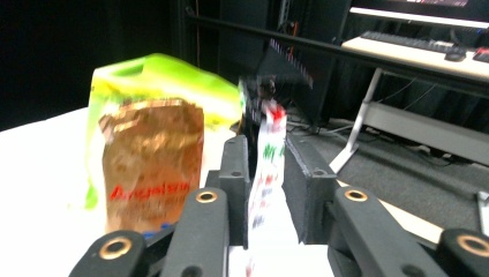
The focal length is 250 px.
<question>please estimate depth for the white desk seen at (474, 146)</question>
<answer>131.8 cm</answer>
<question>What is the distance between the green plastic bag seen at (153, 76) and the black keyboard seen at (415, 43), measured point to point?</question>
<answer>136.0 cm</answer>
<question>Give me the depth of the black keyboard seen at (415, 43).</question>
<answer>116.6 cm</answer>
